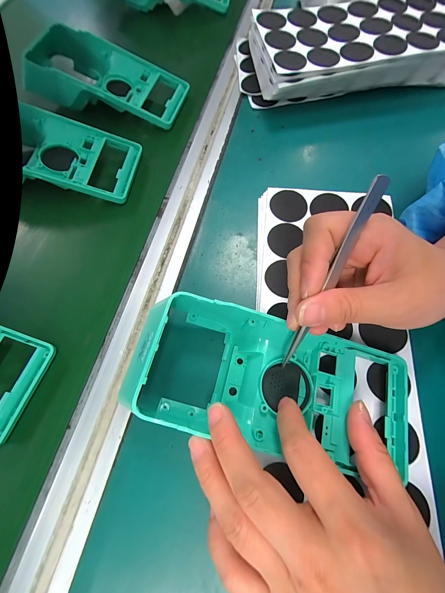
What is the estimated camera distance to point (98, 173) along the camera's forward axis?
0.957ft

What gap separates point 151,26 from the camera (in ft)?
1.36

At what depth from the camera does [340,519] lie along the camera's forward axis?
0.11m

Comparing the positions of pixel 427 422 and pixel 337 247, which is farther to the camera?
pixel 427 422

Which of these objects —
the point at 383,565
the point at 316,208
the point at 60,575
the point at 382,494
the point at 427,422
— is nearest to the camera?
the point at 383,565

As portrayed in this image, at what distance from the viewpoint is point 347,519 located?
0.11 m

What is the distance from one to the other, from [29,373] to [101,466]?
92mm

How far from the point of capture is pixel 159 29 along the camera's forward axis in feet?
1.36

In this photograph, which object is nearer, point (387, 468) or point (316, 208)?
point (387, 468)

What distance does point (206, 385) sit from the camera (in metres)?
0.20

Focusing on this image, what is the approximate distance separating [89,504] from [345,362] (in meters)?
0.20

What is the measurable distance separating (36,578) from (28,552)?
0.052 feet

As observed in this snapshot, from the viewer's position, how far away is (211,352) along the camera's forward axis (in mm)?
213

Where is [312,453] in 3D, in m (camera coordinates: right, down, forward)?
(0.044, 0.077, 0.129)

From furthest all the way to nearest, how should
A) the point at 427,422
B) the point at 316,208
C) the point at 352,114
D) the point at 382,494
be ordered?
the point at 352,114 → the point at 316,208 → the point at 427,422 → the point at 382,494

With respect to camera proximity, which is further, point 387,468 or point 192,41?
point 192,41

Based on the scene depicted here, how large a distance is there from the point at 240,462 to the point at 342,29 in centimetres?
45.8

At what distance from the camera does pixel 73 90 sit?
0.30 meters

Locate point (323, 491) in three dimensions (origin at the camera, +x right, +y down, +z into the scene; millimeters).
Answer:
(45, 87, 117)

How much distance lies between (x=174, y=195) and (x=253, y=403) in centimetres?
21.9

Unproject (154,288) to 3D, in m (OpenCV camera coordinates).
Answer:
(-0.061, -0.007, 0.234)

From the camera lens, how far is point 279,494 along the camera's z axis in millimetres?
117

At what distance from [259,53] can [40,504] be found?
48.6 cm
